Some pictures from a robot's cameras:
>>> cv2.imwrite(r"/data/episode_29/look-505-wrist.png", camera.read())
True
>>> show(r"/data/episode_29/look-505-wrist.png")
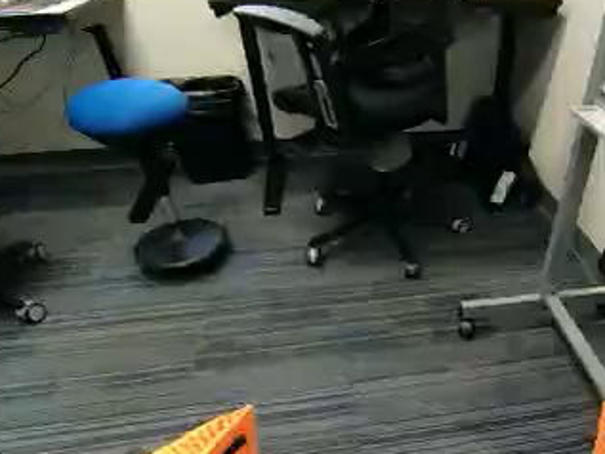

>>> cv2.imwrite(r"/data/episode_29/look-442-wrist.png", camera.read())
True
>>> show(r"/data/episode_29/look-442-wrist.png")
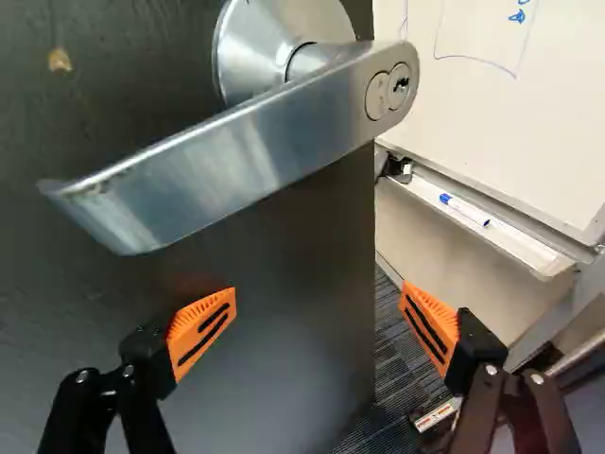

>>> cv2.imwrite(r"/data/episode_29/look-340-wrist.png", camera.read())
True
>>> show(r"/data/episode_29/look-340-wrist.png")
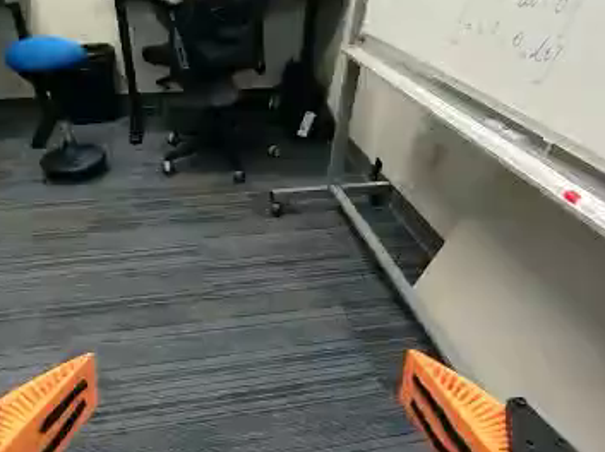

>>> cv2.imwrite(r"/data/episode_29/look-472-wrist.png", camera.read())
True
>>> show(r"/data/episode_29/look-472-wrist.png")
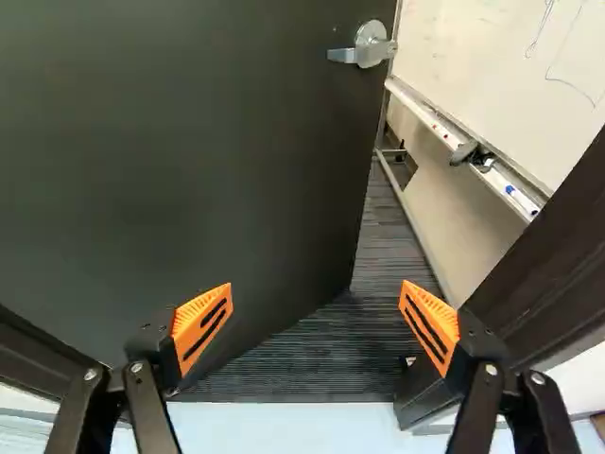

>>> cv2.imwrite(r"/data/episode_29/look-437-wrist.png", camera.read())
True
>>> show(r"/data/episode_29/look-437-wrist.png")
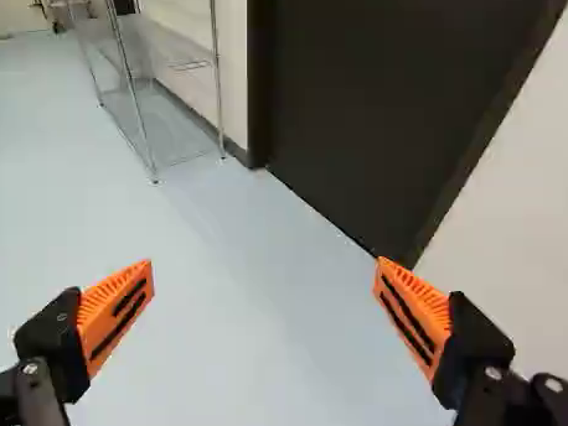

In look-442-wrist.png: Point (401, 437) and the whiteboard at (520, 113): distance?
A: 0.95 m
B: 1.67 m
A: 0.95 m
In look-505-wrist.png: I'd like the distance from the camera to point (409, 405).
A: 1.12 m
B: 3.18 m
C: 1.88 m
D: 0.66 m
A: 1.12 m
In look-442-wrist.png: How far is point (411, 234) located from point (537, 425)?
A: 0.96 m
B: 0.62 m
A: 0.96 m
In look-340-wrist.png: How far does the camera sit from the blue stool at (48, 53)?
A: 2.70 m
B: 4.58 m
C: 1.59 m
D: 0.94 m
C: 1.59 m
